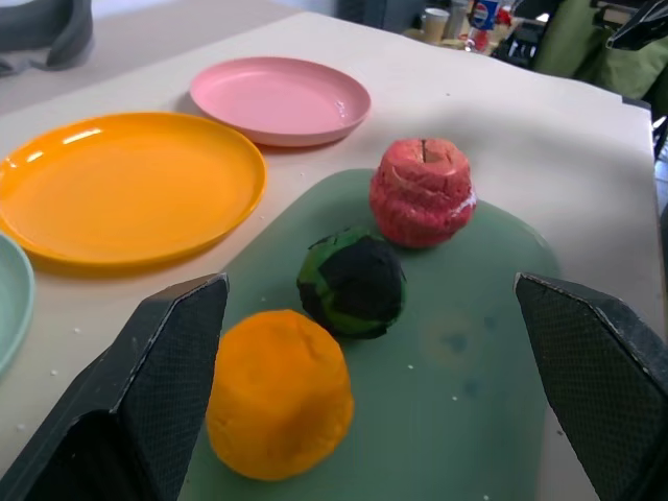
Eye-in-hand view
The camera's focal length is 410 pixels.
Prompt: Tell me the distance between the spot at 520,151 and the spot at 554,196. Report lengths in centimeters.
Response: Just about 8.4 centimeters.

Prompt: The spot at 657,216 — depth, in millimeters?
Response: 384 millimeters or so.

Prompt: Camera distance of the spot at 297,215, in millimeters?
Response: Around 325 millimeters.

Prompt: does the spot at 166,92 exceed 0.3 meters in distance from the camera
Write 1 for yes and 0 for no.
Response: 1

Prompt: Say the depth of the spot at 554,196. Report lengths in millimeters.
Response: Looks like 387 millimeters.

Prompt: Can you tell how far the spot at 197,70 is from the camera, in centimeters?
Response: Roughly 52.5 centimeters from the viewpoint.

